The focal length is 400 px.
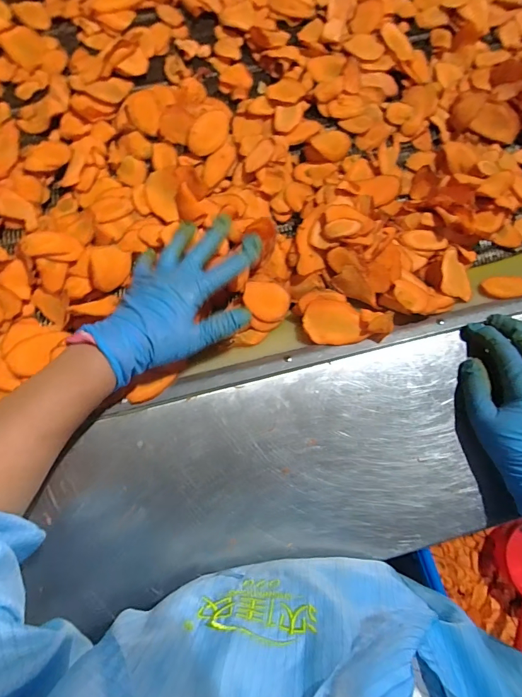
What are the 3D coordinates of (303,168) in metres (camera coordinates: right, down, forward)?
(0.052, -0.222, 0.487)

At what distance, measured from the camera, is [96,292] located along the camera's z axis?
0.443m

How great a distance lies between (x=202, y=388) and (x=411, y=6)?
61.4 centimetres

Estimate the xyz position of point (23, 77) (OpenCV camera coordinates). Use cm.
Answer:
(-30.4, -34.6, 50.6)

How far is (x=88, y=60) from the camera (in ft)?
1.664

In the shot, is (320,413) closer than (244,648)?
No

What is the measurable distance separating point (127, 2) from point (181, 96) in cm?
17.5

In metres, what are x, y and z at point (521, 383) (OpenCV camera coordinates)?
(0.225, 0.030, 0.343)

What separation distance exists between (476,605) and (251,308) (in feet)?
3.606

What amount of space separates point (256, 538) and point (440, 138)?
0.526 metres

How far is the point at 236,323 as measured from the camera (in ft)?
1.196

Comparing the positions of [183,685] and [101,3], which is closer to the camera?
[183,685]

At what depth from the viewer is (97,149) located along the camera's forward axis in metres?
0.471

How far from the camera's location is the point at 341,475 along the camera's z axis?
14.50 inches

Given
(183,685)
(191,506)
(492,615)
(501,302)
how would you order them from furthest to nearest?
(492,615) → (501,302) → (191,506) → (183,685)

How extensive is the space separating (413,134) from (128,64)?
0.373 metres

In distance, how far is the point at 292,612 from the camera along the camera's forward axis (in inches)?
9.49

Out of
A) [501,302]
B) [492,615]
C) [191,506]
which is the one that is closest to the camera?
[191,506]

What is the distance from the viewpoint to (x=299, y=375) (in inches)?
15.08

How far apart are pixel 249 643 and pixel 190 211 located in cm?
40.2

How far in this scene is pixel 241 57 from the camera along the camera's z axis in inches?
20.79

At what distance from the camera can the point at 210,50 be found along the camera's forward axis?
1.715ft

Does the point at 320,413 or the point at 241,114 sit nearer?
the point at 320,413
